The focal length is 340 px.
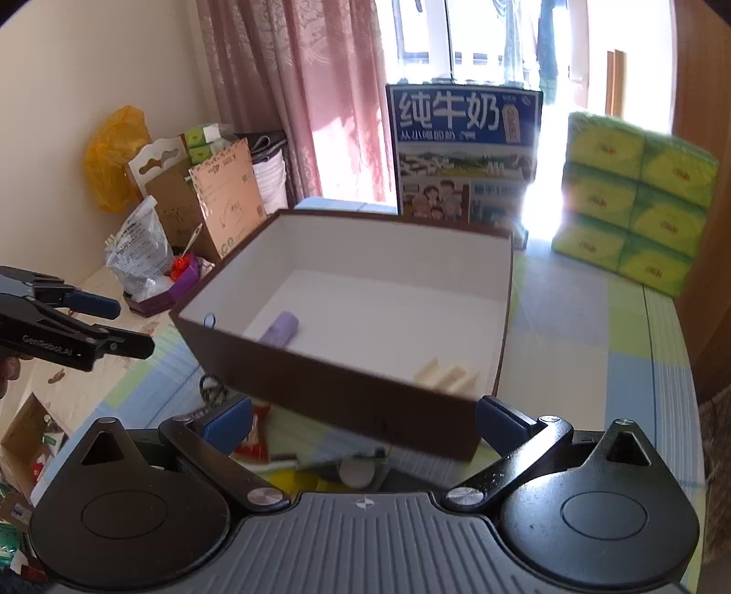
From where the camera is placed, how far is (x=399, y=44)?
119.2 centimetres

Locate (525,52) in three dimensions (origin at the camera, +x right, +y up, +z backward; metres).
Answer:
(0.839, 1.378, -1.238)

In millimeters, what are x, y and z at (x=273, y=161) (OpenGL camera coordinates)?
(-419, 709, -1420)

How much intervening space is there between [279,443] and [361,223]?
0.30 meters

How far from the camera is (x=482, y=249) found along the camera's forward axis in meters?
0.41

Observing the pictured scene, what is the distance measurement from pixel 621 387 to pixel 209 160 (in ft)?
4.36

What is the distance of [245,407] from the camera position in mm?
116

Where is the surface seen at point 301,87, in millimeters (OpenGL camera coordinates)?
(-297, 1065, -1314)

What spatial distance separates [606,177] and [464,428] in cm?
44.1

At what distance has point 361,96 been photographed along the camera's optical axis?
1.29 meters

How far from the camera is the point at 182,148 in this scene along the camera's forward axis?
1.29 meters

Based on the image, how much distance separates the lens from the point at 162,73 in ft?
4.18

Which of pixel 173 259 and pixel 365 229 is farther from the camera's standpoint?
pixel 173 259

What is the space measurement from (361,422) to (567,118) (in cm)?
51.4

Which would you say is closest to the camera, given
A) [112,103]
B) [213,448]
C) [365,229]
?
[213,448]

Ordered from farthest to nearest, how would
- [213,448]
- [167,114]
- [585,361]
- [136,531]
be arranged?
1. [167,114]
2. [585,361]
3. [213,448]
4. [136,531]

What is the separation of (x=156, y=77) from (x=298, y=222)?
1722 millimetres

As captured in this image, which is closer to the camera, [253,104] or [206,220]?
[206,220]

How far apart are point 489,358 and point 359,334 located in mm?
168

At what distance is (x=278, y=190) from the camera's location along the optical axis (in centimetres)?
154.0

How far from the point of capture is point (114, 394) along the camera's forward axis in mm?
405

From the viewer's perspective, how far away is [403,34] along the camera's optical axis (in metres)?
1.18

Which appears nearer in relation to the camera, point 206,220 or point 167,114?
point 206,220
